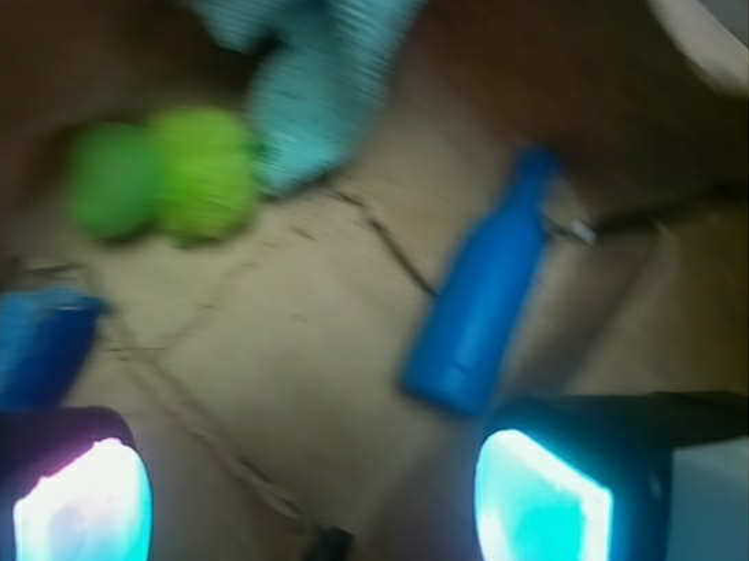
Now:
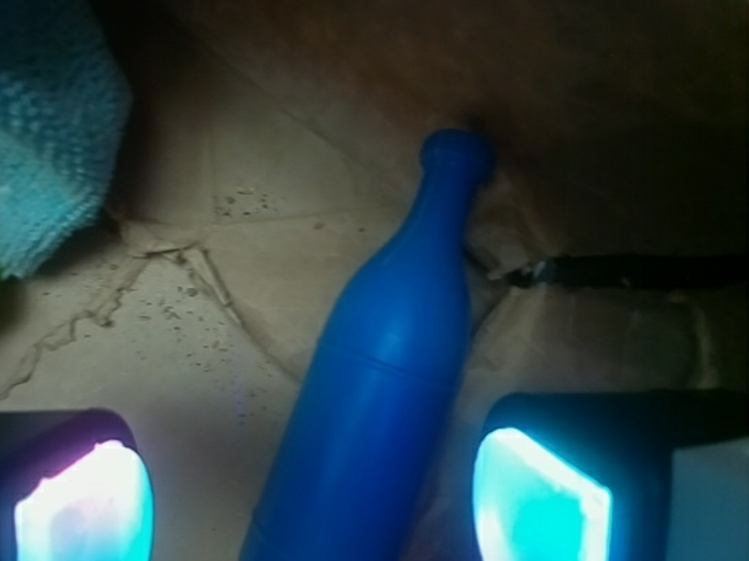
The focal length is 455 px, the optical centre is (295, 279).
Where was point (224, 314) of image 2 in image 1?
[381, 239]
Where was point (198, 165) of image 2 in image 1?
[372, 147]
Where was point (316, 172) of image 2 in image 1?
[442, 162]
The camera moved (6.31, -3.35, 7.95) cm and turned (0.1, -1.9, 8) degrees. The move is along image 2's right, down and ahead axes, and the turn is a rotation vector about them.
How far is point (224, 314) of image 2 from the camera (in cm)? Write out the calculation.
In image 1: (381, 239)
Lens distortion: small
Without the rotation = (381, 239) rotated by (-0.1, 1.9, -8) degrees = (390, 227)
Shift in x = 390 − 224 = 166 px
Pixels from centre = 390 − 295 = 95 px
Depth = (focal length × move right − pixels from centre × move ahead) ÷ shift = (455 × 6.31 − 95 × 7.95) ÷ 166 = (2871.05 − 755.25) ÷ 166 = 2115.8 ÷ 166 = 12.7 cm
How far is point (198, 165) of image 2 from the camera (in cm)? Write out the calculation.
In image 1: (372, 147)
Lens distortion: small
Without the rotation = (372, 147) rotated by (-0.1, 1.9, -8) degrees = (368, 137)
Shift in x = 368 − 198 = 170 px
Pixels from centre = 368 − 295 = 73 px
Depth = (focal length × move right − pixels from centre × move ahead) ÷ shift = (455 × 6.31 − 73 × 7.95) ÷ 170 = (2871.05 − 580.35) ÷ 170 = 2290.7 ÷ 170 = 13.5 cm
